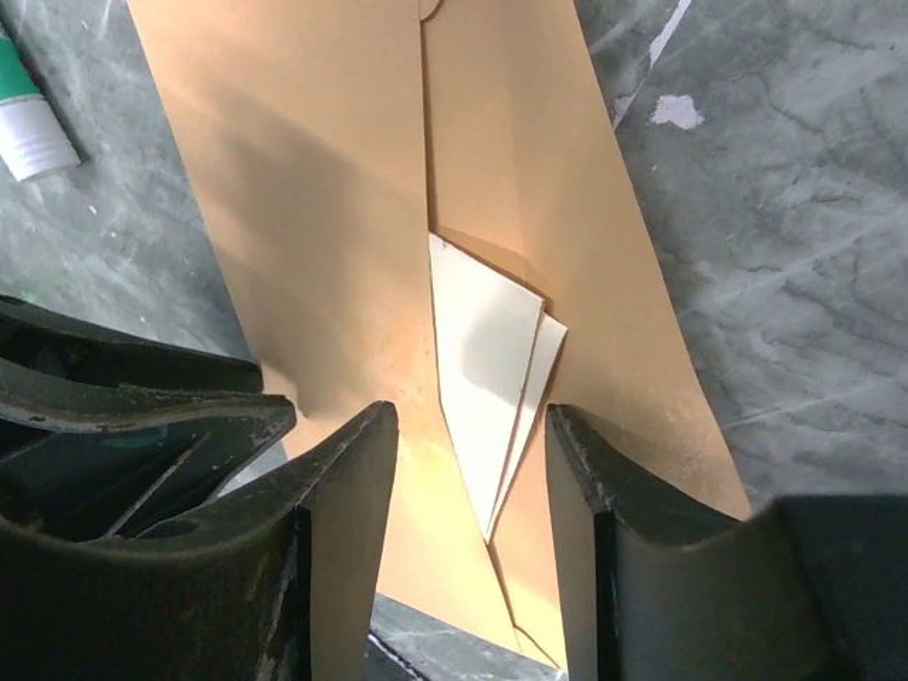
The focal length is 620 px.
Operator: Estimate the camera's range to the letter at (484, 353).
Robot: 15.9 centimetres or so.
